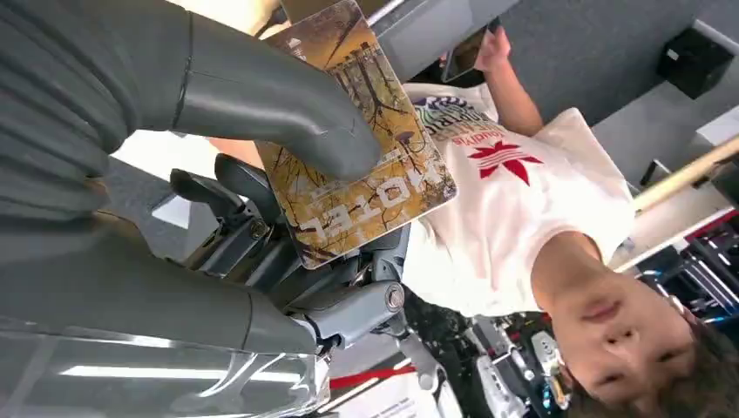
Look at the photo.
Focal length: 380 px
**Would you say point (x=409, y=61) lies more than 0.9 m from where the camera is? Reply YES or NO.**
NO

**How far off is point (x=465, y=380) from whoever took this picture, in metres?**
1.727

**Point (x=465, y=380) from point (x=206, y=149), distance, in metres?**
1.622

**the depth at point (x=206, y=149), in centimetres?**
52.9

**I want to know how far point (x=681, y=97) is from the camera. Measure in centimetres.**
248.7

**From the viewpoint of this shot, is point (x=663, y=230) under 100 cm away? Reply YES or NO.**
NO

